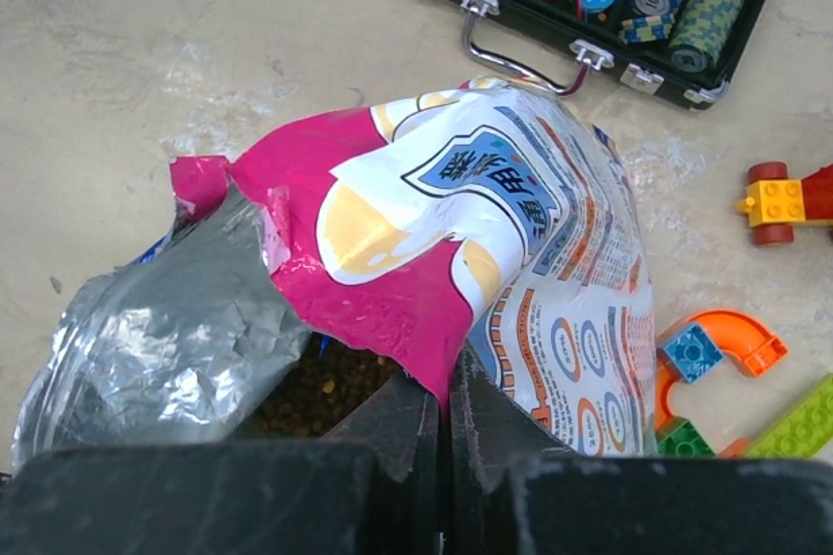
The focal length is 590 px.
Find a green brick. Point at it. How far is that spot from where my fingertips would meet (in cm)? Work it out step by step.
Where the fingertips would meet: at (442, 379), depth ≈ 14.8 cm
Green brick: at (818, 416), depth ≈ 42.1 cm
Ahead = object depth - fingertip depth = 42.1 - 14.8 = 27.3 cm
Right of the fingertips ≈ 27.0 cm
Down from the fingertips ≈ 7.6 cm
Total distance = √(ahead² + right² + down²) = √(27.3² + 27.0² + 7.6²) = 39.1 cm
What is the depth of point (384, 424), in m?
0.089
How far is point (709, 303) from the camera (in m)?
0.449
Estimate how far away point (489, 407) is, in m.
0.097
